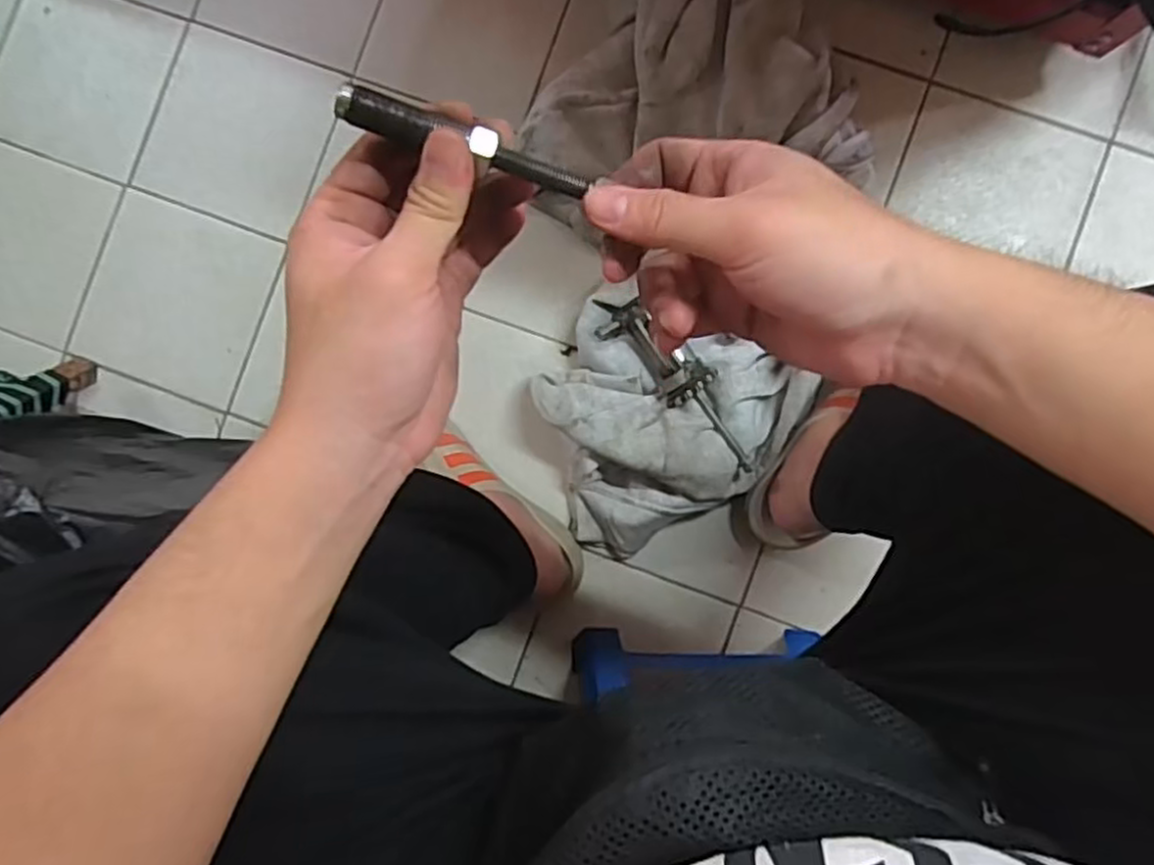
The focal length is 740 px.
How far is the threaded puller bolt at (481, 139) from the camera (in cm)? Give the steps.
Endpoints: (335, 98), (590, 187)
Actual size ≈ 10.3 cm
Size in the image = √((590 - 335)² + (187 - 98)²) = 270 px
Distance from the camera = focal length · actual size / size in the image = 740 · 10.3 / 270 = 28.2 cm
